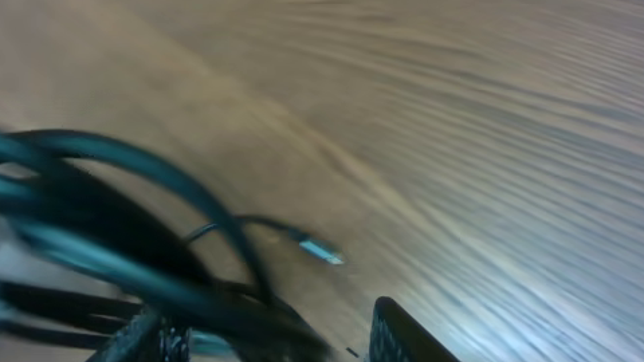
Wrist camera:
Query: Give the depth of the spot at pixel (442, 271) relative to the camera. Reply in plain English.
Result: In camera coordinates, the spot at pixel (442, 271) has a depth of 0.277 meters.
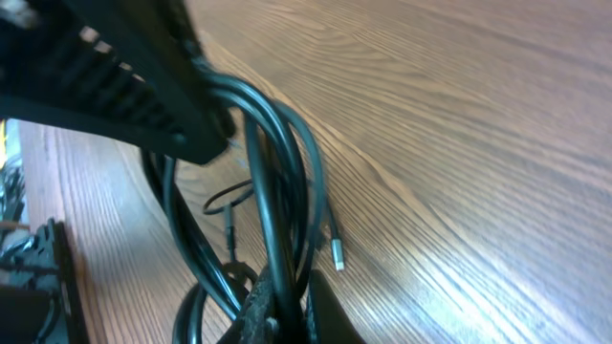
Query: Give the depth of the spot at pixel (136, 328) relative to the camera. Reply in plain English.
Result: In camera coordinates, the spot at pixel (136, 328) has a depth of 0.334 meters.
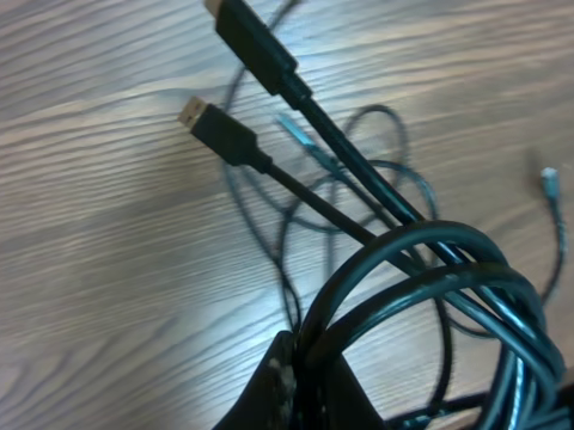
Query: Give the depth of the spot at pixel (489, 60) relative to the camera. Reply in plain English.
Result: In camera coordinates, the spot at pixel (489, 60) has a depth of 0.281 meters.
